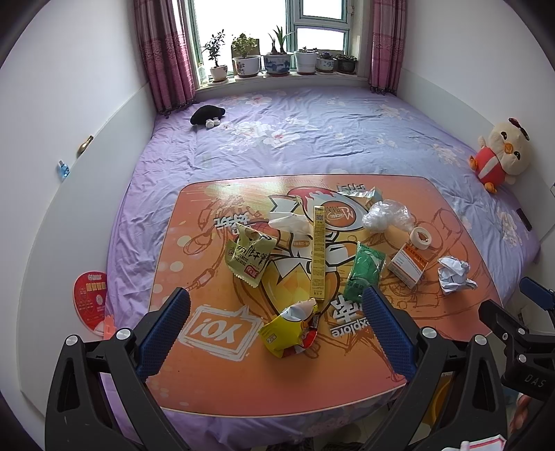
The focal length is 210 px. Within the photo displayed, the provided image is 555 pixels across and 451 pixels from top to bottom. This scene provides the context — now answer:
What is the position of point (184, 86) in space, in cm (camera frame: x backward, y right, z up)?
(-116.7, -65.0, 100.0)

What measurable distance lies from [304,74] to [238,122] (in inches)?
32.75

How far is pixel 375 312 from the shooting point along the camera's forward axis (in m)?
0.092

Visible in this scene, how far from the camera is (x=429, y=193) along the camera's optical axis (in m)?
0.382

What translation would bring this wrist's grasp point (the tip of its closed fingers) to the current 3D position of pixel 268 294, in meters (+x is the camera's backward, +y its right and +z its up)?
(-0.119, -0.009, -0.046)

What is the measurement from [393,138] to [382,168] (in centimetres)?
38.0

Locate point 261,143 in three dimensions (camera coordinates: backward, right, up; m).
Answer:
(-0.984, -0.073, 0.412)

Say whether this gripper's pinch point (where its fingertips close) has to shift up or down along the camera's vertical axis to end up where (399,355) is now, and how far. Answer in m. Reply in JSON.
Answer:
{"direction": "down", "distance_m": 0.017}

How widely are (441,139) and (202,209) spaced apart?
1578 millimetres

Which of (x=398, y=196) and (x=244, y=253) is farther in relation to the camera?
(x=398, y=196)

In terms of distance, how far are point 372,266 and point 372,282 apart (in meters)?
0.023

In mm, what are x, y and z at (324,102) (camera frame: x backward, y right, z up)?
(-1331, 348, 915)

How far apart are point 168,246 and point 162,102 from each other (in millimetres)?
1399

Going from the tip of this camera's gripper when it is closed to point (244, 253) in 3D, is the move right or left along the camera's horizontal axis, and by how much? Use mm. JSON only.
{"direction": "left", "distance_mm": 36}

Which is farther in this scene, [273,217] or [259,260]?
[273,217]

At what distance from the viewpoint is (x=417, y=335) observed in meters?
0.063

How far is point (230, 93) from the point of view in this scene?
4.600ft

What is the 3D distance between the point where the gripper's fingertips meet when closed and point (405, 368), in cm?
9.1

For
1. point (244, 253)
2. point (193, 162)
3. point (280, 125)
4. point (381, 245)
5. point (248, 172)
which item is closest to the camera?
point (244, 253)

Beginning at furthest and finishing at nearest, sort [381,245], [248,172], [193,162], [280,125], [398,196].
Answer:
[280,125]
[193,162]
[248,172]
[398,196]
[381,245]

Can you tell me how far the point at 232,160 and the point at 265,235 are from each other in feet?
2.385

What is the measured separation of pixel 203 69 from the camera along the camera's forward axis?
1.268m

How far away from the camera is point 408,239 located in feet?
0.986

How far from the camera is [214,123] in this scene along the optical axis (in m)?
1.112

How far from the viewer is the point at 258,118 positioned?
1.166m

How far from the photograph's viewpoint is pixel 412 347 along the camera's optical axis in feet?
0.194

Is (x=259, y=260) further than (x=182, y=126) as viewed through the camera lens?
No
